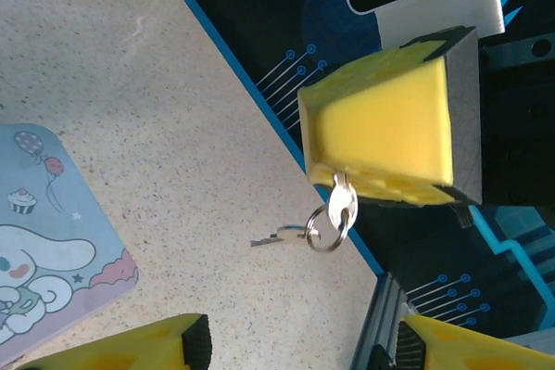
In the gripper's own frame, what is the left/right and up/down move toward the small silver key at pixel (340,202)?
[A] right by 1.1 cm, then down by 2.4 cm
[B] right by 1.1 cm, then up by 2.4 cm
B
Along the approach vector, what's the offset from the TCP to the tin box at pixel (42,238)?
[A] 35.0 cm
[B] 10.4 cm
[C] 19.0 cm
B
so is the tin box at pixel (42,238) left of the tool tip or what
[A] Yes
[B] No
A
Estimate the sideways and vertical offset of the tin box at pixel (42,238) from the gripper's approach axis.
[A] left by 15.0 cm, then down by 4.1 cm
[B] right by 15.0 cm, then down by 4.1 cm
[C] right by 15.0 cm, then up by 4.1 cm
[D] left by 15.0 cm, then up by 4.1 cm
A
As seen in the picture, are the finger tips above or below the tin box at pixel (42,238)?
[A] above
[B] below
B
